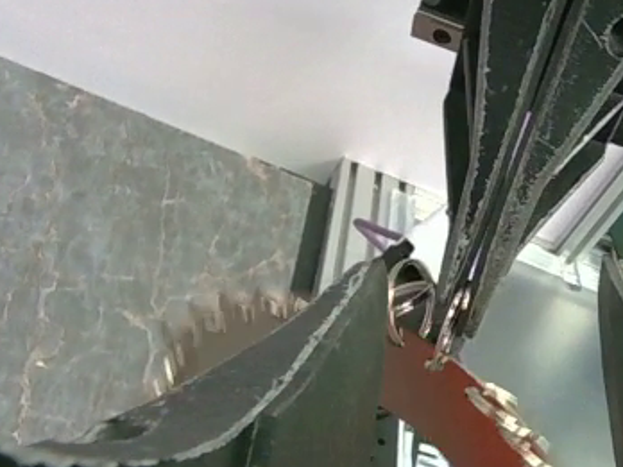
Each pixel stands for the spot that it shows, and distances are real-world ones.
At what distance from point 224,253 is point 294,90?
20.9 cm

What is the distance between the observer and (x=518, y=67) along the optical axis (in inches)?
6.82

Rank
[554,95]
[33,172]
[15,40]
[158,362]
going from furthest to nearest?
[15,40]
[33,172]
[158,362]
[554,95]

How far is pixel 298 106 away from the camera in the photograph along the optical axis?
838 millimetres

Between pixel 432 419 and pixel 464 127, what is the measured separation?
0.083m

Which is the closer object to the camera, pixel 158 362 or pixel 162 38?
pixel 158 362

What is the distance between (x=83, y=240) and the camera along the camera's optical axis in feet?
2.176

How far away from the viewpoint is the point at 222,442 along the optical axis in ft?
0.236

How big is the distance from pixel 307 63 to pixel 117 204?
236mm

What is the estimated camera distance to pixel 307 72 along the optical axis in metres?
0.812

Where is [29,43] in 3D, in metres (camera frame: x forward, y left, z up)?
(0.805, 0.260, 0.183)

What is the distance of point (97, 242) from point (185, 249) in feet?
0.223

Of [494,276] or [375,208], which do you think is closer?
[494,276]

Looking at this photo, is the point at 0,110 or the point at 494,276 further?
the point at 0,110

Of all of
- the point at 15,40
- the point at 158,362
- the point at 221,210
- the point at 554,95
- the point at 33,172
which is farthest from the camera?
the point at 15,40

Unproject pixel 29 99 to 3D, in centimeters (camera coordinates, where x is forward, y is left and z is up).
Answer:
(75.8, 24.3, 12.2)

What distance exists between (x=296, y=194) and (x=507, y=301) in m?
0.249

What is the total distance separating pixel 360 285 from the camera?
13.0cm

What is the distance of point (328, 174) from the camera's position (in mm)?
889

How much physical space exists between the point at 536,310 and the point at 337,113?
0.302 metres

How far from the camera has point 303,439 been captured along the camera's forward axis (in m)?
0.091

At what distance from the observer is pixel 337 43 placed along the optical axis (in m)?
0.786

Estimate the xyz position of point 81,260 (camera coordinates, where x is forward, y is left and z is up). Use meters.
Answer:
(0.649, 0.168, -0.019)
